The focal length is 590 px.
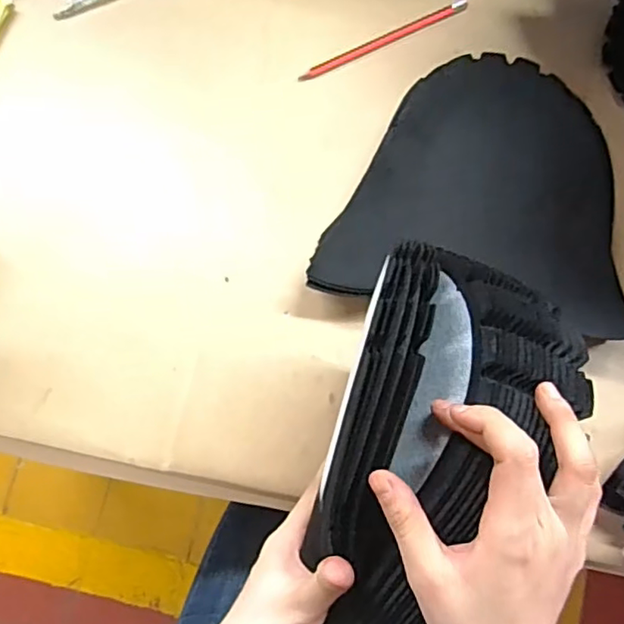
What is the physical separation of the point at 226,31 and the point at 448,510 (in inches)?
19.26

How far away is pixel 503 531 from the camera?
255mm

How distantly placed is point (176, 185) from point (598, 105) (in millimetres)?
389

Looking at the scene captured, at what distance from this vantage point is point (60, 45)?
1.914 ft

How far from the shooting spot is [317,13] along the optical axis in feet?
1.939

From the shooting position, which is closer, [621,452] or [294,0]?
[621,452]

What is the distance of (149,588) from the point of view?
1.132 metres

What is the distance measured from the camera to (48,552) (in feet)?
3.689

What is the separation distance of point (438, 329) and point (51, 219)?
14.75 inches

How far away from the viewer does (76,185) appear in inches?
21.56

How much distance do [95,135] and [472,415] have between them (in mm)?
449

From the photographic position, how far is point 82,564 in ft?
3.673

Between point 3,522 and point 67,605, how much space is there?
214mm

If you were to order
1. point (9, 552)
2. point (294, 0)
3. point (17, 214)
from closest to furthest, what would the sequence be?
point (17, 214) → point (294, 0) → point (9, 552)

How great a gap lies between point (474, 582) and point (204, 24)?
541 millimetres

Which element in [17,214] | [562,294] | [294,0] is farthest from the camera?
[294,0]

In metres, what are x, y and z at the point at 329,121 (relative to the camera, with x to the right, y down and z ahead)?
(0.017, -0.170, 0.563)

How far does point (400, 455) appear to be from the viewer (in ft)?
1.063

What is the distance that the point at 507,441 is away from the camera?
0.258 metres

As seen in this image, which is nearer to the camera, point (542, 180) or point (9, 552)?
point (542, 180)

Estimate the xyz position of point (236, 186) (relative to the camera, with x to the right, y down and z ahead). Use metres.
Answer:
(-0.068, -0.109, 0.549)

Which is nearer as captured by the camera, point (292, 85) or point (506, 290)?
point (506, 290)

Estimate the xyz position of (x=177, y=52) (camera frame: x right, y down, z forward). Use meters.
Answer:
(-0.125, -0.237, 0.583)
